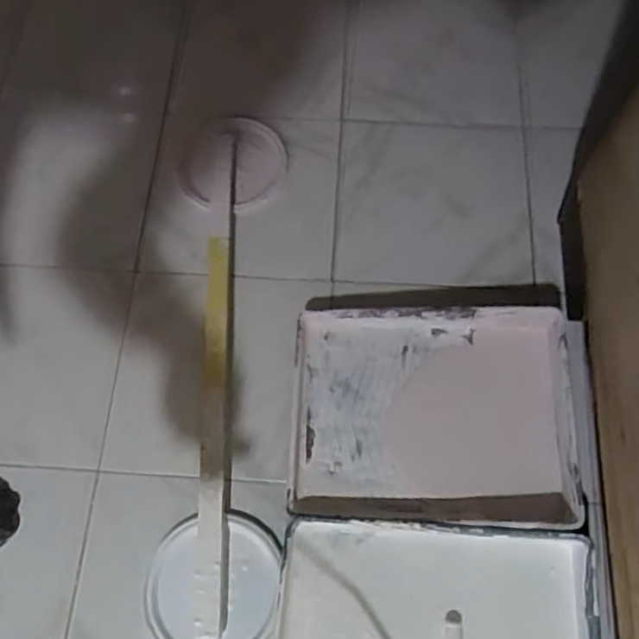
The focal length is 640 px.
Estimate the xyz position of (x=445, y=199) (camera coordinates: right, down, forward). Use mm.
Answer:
(201, -193, 1032)

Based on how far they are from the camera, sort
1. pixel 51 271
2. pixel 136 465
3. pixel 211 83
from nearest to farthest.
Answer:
pixel 136 465, pixel 51 271, pixel 211 83

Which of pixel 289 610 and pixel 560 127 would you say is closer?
pixel 289 610

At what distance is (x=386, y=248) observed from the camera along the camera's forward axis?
100.0cm

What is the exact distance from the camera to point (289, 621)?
0.76 metres

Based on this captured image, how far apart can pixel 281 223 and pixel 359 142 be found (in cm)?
19.8

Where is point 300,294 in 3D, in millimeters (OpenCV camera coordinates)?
(-29, -38, 972)

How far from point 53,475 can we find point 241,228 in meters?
0.45

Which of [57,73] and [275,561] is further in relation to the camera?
[57,73]

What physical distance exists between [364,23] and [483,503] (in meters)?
0.85

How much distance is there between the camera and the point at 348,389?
2.904 ft

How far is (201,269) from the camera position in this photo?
0.98 meters

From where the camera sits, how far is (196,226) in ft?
3.33

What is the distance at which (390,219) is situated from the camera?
102.5 cm

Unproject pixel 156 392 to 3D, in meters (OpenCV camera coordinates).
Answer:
(-0.233, 0.104, 0.922)

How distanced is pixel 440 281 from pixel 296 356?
0.26 meters

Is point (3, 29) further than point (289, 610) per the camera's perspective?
Yes

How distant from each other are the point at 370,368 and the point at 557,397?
247 millimetres

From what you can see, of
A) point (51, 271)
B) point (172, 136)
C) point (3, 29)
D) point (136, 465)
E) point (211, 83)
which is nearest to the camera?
point (136, 465)

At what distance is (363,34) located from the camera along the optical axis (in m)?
1.15

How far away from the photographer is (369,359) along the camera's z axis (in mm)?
896

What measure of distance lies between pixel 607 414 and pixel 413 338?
0.874 feet

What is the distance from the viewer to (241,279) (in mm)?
978
